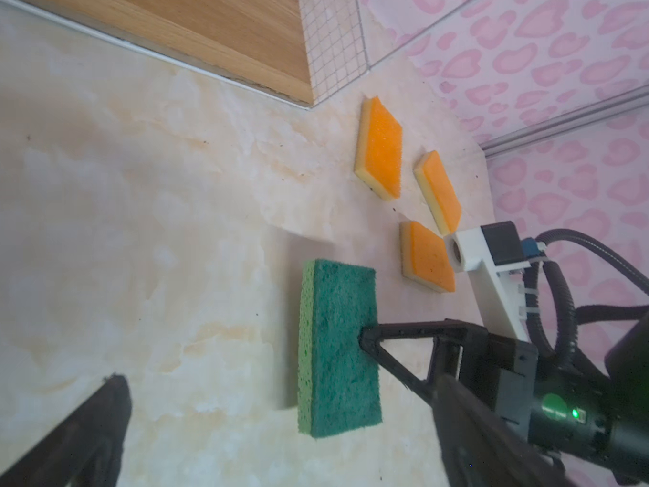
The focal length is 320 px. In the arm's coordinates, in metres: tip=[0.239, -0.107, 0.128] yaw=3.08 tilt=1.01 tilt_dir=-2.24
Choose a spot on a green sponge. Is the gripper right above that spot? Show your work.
Green sponge: pixel (336, 373)
Going straight down, the gripper lands at: (125, 359)
Offset right in the picture ≈ 0.136 m
Offset up in the picture ≈ -0.017 m
Picture right, in the arm's axes = (cos(yaw), sin(yaw)) = (cos(3.08), sin(3.08)) = (-0.998, 0.062)
Picture up, in the arm's axes = (-sin(yaw), cos(yaw)) = (-0.062, -0.998)
Move = offset right * picture right + offset up * picture up = 0.136 * (-0.998, 0.062) + (-0.017) * (-0.062, -0.998) = (-0.135, 0.025) m
Target = tip + move = (0.239, -0.107) + (-0.135, 0.025) = (0.104, -0.082) m
Length of the move = sqrt((-0.135)^2 + 0.025^2) = 0.137 m
Lined up (within 0.02 m)? 0.137 >= 0.02, so no
